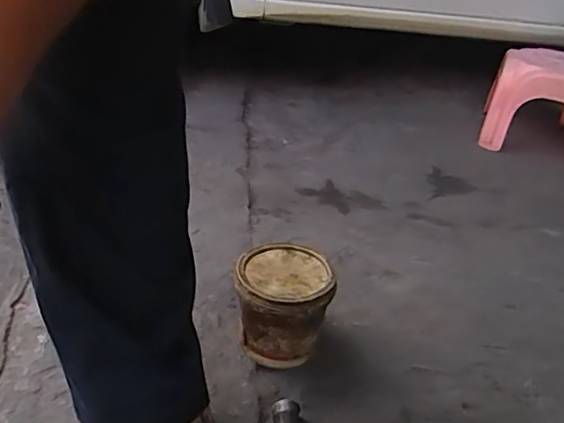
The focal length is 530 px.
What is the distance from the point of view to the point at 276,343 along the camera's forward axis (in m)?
0.640

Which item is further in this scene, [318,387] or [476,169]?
[476,169]

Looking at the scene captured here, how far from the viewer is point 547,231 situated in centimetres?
101.7

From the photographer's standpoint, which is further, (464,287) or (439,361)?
(464,287)

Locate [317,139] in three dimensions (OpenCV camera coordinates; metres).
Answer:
(0.087, -0.177, 1.287)

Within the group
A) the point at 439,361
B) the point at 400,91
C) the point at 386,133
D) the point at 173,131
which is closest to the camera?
the point at 173,131

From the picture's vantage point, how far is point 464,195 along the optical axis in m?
1.117

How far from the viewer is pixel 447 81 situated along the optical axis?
161.2 centimetres

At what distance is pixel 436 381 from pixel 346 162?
65.3cm

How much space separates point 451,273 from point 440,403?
0.265 meters

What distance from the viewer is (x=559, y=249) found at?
960 millimetres

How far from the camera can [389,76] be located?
67.09 inches

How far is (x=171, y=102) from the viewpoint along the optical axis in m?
0.398

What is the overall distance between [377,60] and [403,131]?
0.351 meters

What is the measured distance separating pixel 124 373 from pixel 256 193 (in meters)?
0.661

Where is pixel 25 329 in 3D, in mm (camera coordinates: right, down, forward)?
(-322, 149, 683)

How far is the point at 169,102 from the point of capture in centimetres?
39.7

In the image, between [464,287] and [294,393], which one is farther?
[464,287]

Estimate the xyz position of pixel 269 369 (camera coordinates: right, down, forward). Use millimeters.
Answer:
(-16, 197, 660)

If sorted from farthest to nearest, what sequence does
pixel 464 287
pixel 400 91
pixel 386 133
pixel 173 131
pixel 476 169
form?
pixel 400 91, pixel 386 133, pixel 476 169, pixel 464 287, pixel 173 131

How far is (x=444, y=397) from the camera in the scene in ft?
2.096

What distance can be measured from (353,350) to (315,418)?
12.8 cm

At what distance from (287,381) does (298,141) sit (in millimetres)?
755
